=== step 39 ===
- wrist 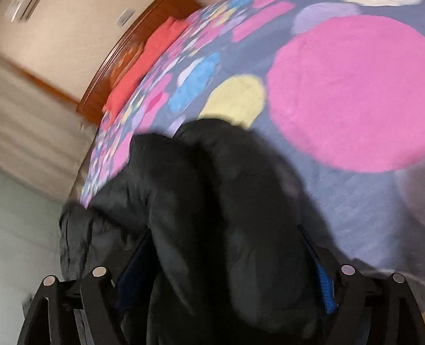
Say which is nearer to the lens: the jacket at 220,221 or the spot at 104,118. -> the jacket at 220,221
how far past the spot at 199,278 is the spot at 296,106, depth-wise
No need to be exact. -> 0.05 m
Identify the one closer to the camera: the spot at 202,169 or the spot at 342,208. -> the spot at 342,208
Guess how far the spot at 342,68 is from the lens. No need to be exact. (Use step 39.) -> 0.11 m
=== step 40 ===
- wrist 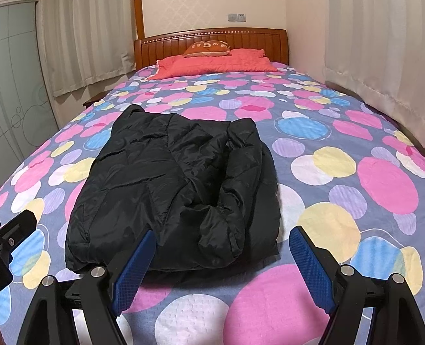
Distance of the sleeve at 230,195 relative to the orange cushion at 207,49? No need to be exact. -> 1.44 m
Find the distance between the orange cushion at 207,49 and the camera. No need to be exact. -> 1.30 m
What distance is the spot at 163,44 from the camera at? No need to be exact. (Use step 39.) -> 1.05 m
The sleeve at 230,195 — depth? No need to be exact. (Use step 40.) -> 0.23 m
